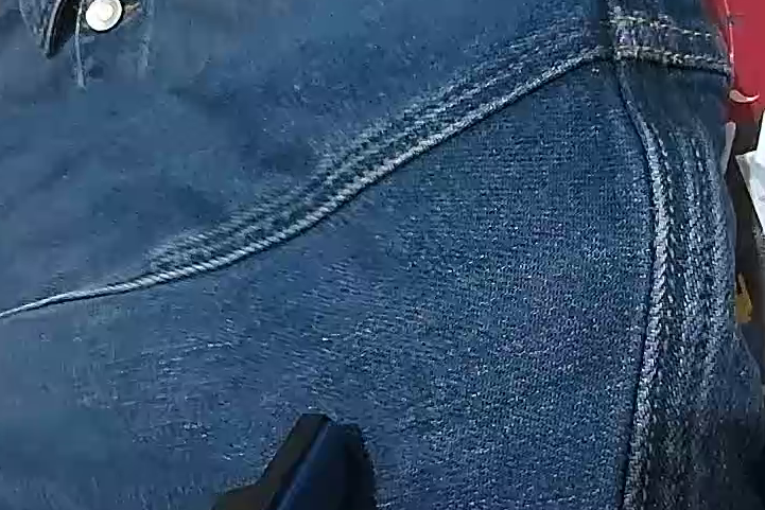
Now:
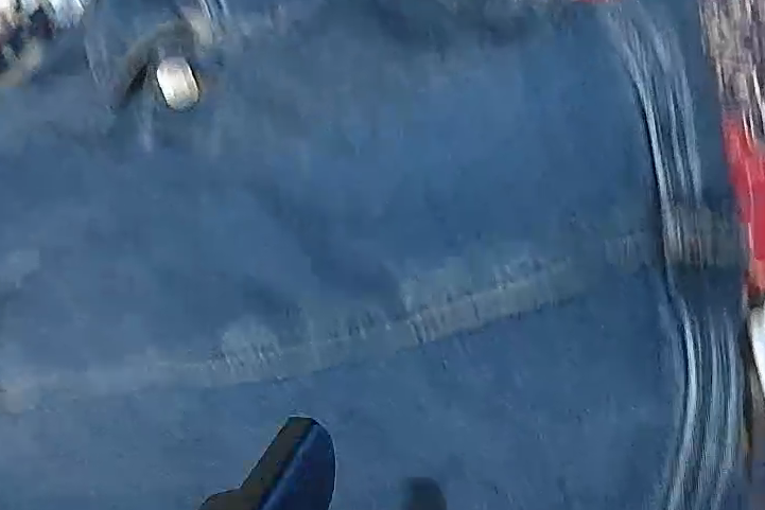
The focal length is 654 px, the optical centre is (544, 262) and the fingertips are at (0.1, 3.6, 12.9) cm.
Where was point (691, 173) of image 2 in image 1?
out of view
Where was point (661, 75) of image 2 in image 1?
out of view
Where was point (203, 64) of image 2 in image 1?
out of view
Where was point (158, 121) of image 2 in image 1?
[89, 55]
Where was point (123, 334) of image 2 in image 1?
[59, 265]
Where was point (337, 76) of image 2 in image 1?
out of view
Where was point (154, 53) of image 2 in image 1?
out of view
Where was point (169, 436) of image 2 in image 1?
[93, 355]
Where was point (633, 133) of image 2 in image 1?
out of view
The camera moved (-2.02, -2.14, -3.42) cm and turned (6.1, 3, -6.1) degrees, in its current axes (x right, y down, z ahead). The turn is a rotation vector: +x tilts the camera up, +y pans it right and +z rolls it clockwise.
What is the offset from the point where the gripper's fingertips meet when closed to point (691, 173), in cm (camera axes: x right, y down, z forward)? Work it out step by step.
Match in image 1: out of view, so can't triangulate
Depth by eye ≈ 17.7 cm
Right of the camera ≈ 4.1 cm
Down from the camera ≈ -2.5 cm
Offset = (right, down, depth) − fingertips = (4.1, -2.5, 17.7) − (0.1, 3.6, 12.9) = (4.0, -6.1, 4.8) cm
Between the fingers? no
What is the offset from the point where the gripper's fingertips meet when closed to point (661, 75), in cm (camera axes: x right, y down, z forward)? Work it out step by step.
Match in image 1: out of view, so can't triangulate
Depth by eye ≈ 18.9 cm
Right of the camera ≈ 3.5 cm
Down from the camera ≈ -5.6 cm
Offset = (right, down, depth) − fingertips = (3.5, -5.6, 18.9) − (0.1, 3.6, 12.9) = (3.4, -9.2, 6.0) cm
Between the fingers? no
